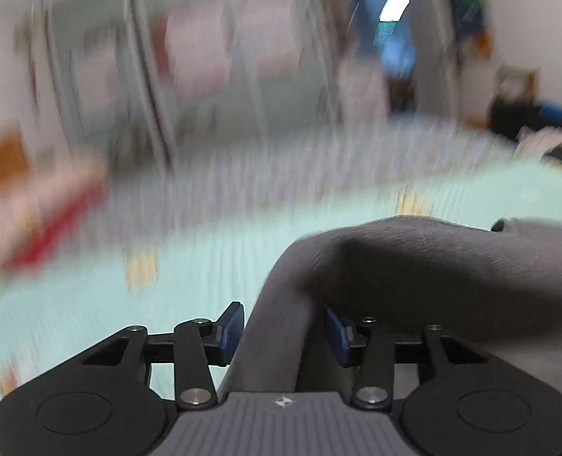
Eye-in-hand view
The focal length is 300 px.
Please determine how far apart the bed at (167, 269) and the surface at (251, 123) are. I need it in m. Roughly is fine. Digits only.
1.7
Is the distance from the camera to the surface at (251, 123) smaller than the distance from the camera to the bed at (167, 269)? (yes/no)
no
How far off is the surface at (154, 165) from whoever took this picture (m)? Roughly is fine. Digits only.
2.1
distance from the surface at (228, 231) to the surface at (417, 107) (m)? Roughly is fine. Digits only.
2.9
